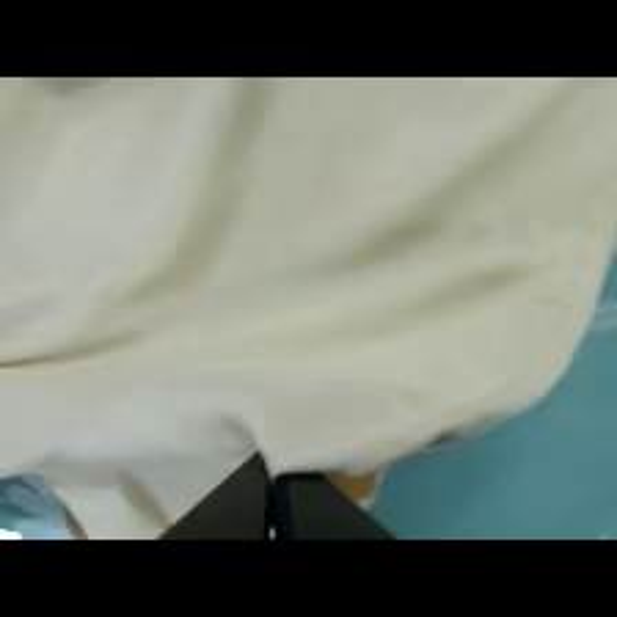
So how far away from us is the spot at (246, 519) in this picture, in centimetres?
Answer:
Maybe 14.0 centimetres.
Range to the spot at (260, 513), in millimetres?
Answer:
148 millimetres or so.
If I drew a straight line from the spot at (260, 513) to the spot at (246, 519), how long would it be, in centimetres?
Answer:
Best guess: 0.8 centimetres.
